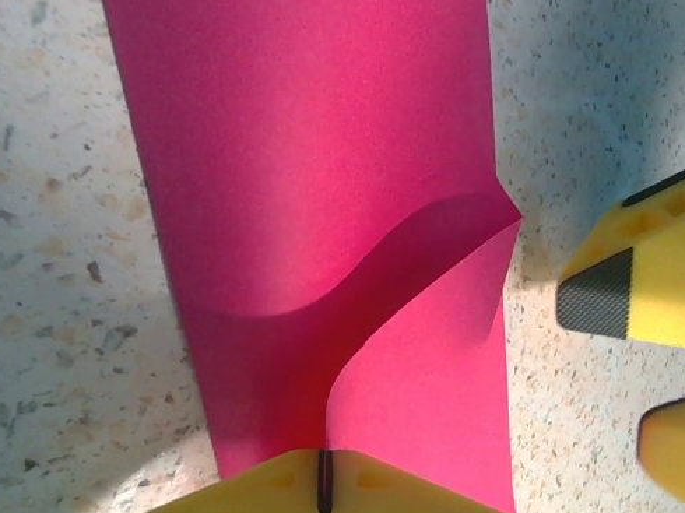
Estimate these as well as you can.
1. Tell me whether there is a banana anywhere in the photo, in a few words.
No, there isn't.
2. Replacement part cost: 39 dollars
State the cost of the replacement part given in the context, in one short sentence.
The replacement part costs 39 dollars.
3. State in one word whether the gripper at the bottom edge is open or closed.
Closed
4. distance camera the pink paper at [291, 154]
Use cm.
Roughly 10.8cm.
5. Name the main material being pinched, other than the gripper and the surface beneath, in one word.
Paper
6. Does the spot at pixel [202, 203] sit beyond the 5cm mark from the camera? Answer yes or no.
Yes.
